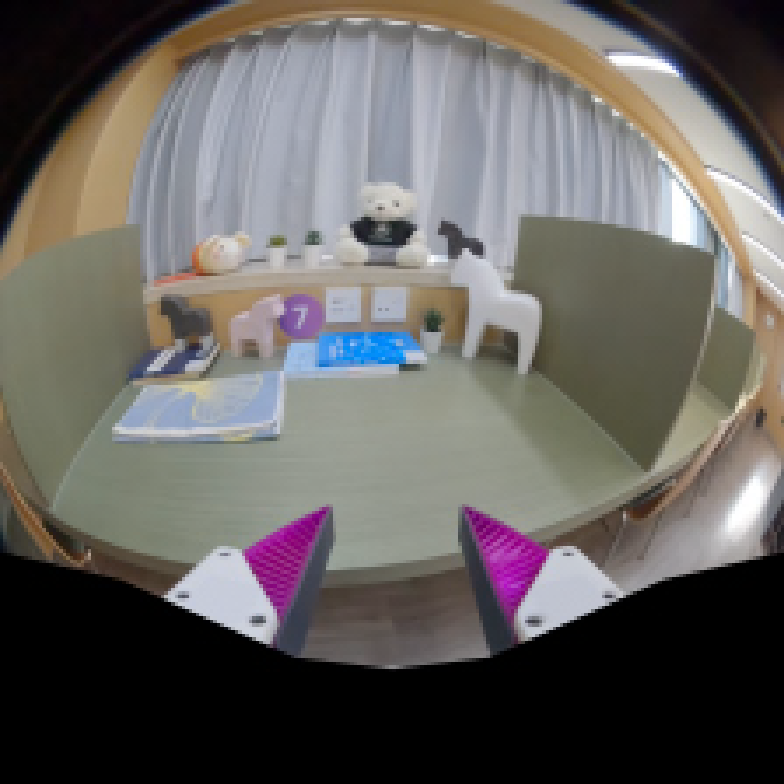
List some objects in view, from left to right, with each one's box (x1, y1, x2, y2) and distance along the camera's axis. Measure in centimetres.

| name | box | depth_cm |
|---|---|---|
| blue book | [112, 371, 284, 441] | 48.6 |
| dark blue book | [130, 343, 220, 385] | 56.8 |
| black horse figurine | [161, 294, 214, 354] | 60.2 |
| orange white plush toy | [192, 231, 252, 276] | 64.5 |
| pink horse figurine | [228, 294, 284, 357] | 64.1 |
| small potted plant | [266, 234, 287, 270] | 74.8 |
| purple round sign | [280, 294, 326, 340] | 73.0 |
| blue book | [284, 343, 399, 378] | 66.3 |
| small potted plant | [301, 231, 322, 270] | 72.6 |
| blue book | [318, 332, 427, 368] | 69.3 |
| white wall socket | [326, 287, 360, 322] | 73.0 |
| white teddy bear | [336, 182, 430, 270] | 67.3 |
| white wall socket | [371, 287, 406, 322] | 75.3 |
| small potted plant | [420, 308, 444, 354] | 74.7 |
| black horse figurine | [438, 220, 483, 259] | 76.5 |
| white horse figurine | [452, 252, 542, 374] | 67.1 |

